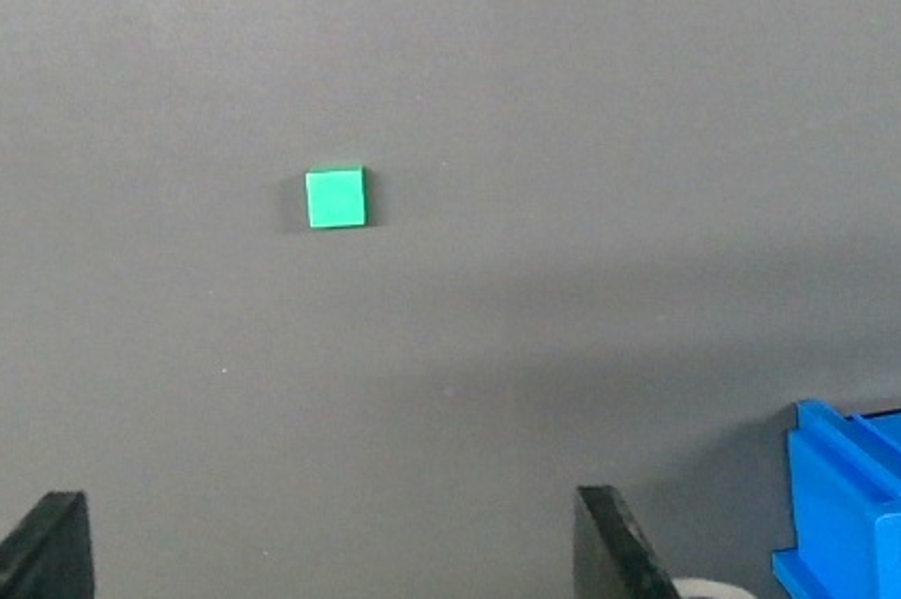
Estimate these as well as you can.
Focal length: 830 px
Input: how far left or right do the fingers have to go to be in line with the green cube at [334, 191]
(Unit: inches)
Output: Approximately 0.9 in left.
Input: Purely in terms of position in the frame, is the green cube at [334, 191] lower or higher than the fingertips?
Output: The green cube at [334, 191] is higher in the frame.
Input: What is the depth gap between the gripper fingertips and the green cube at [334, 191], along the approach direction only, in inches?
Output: Approximately 14.7 in.
